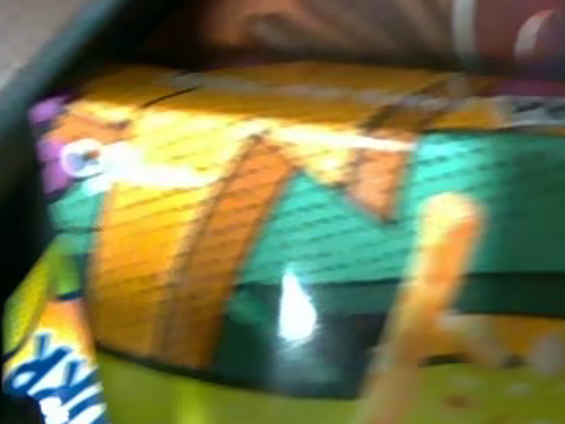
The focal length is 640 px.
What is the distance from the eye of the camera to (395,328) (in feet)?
0.226

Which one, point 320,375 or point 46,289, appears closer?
point 320,375

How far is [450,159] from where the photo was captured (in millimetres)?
61

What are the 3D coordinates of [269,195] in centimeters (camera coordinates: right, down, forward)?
(-0.1, -0.2, 6.7)

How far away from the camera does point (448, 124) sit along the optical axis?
0.063 meters

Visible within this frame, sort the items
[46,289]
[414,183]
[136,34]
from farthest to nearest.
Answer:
[46,289]
[136,34]
[414,183]

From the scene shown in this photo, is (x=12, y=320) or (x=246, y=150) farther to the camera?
(x=12, y=320)

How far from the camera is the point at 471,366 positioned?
0.225 feet

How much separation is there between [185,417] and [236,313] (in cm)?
1.7

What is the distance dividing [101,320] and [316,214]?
3.1 cm

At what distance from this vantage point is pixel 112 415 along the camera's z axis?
8.4cm

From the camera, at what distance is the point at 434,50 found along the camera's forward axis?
0.095m

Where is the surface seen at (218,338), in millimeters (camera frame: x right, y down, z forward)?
(-7, 15, 75)

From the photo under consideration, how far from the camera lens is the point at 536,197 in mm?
60

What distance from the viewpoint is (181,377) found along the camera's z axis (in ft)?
0.256

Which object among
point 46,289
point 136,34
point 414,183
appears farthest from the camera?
point 46,289

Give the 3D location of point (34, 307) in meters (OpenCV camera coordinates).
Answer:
(-0.045, 0.018, 0.123)

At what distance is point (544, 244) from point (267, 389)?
3.6 centimetres

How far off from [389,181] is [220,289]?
0.023 meters

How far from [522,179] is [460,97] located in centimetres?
1.3

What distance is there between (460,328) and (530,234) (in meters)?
0.013

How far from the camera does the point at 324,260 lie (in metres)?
0.068
